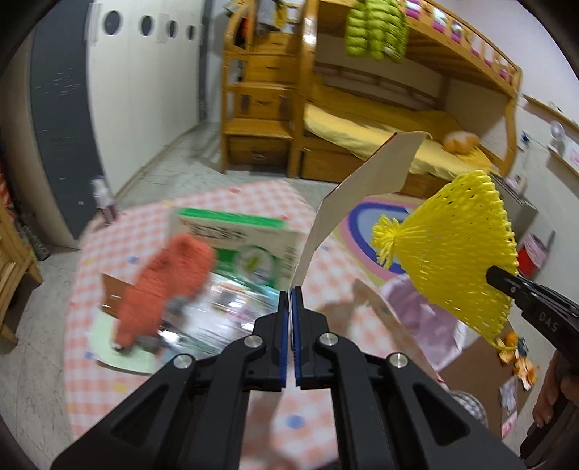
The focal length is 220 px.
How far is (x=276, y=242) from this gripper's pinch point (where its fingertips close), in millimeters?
126

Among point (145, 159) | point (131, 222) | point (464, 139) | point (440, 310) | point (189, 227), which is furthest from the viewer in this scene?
point (464, 139)

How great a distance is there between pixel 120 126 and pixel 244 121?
0.843 metres

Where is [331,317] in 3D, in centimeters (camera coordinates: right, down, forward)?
(5.2, 8.9, 25.6)

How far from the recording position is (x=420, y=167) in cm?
124.7

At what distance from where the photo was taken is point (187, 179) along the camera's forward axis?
4.235ft

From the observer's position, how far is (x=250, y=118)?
140.2cm

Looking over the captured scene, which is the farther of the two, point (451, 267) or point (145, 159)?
point (145, 159)

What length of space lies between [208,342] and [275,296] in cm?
9.3

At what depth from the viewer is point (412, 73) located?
5.883 feet

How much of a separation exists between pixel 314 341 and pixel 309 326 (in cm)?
1.1

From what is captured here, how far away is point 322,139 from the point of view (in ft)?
3.907

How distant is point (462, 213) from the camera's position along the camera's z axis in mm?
163

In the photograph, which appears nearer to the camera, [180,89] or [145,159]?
[145,159]

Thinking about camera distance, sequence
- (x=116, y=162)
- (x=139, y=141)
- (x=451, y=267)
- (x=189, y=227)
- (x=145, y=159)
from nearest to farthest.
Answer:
1. (x=451, y=267)
2. (x=189, y=227)
3. (x=116, y=162)
4. (x=139, y=141)
5. (x=145, y=159)

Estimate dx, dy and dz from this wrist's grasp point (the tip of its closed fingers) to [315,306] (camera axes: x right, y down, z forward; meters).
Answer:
(0.034, 0.042, 0.136)

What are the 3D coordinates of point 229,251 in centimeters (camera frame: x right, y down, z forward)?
(-6.9, 0.8, 25.5)

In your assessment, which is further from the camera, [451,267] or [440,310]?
[440,310]

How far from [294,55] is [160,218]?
5.947 feet

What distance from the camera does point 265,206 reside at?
1.336 feet

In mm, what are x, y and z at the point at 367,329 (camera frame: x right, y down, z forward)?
(96, 104, 248)

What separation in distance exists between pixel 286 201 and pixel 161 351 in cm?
33.5

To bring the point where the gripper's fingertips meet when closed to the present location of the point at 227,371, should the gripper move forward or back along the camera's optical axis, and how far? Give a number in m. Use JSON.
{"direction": "back", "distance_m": 0.071}

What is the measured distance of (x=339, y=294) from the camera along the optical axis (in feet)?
0.928

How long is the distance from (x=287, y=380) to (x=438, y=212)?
0.228 m

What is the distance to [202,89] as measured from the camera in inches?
75.34

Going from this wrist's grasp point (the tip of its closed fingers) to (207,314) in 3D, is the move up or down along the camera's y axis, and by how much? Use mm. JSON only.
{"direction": "down", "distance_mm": 40}
